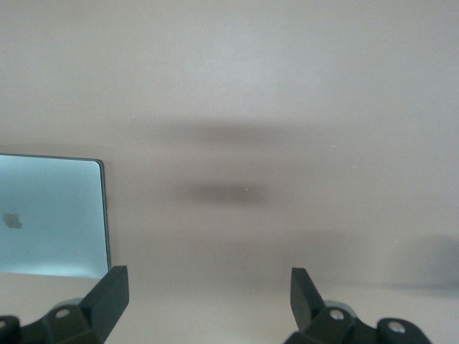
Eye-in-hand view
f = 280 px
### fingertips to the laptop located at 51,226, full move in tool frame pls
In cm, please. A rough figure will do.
29 cm left / 6 cm down / 29 cm forward.

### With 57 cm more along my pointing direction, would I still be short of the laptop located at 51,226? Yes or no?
No.

